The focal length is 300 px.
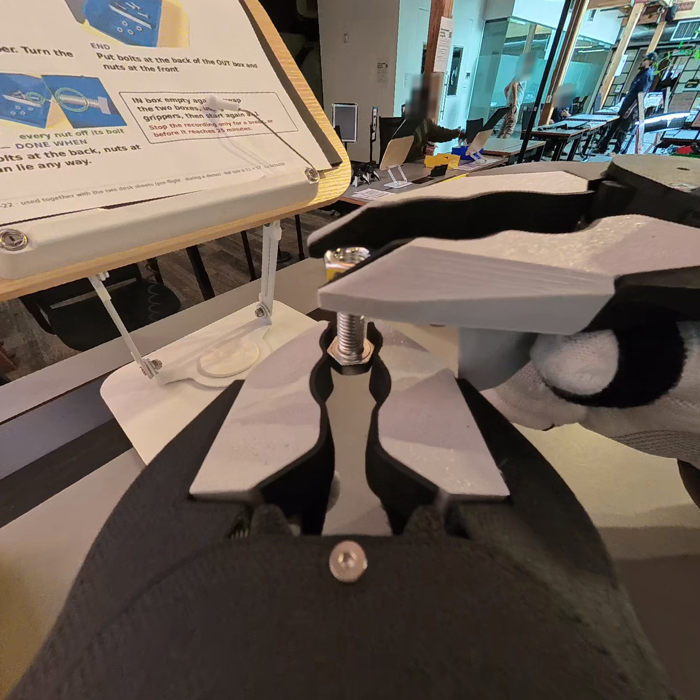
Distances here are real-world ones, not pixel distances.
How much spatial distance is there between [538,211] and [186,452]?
12.7cm

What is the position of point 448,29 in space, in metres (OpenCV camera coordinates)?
(1.108, -3.581, 3.399)

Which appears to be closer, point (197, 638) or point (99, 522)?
point (197, 638)

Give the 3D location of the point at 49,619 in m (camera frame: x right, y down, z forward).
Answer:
(-0.174, 0.156, 0.176)

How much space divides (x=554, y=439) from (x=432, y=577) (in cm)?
27.0

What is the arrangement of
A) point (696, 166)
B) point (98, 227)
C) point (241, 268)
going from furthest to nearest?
point (241, 268) > point (98, 227) > point (696, 166)

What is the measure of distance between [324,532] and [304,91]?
384mm

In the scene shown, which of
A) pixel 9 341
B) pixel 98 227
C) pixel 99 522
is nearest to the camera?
pixel 98 227

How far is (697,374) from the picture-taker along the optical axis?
0.272 ft

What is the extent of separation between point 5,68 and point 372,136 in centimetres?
381.0

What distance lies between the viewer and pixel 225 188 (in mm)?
206

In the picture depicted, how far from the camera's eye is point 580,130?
4.459m

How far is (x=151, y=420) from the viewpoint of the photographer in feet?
0.914

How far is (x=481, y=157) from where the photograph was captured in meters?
3.414

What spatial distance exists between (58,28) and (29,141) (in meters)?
0.089

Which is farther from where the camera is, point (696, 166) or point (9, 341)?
point (9, 341)

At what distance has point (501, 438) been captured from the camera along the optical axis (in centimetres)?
7.4

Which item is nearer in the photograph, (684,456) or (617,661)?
(617,661)

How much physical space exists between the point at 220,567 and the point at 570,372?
0.308 ft

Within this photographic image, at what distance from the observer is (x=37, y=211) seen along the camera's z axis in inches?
6.53

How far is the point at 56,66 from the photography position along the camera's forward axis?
0.189 meters

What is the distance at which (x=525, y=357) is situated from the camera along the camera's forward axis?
0.332 ft

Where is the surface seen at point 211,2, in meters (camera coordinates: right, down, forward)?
(-0.117, -0.294, 0.257)
